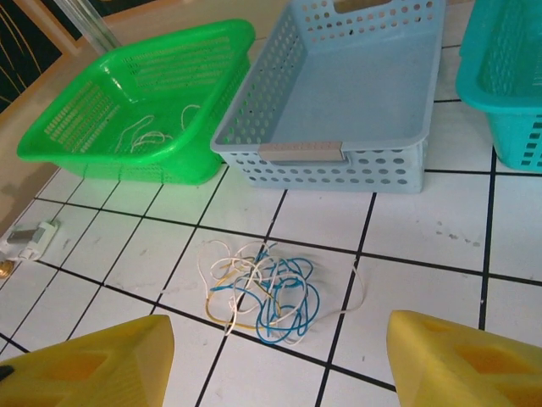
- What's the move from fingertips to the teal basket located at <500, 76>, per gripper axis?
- right by 7.8 in / up by 1.8 in / forward by 9.6 in
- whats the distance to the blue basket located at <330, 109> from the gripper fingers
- 15.0 in
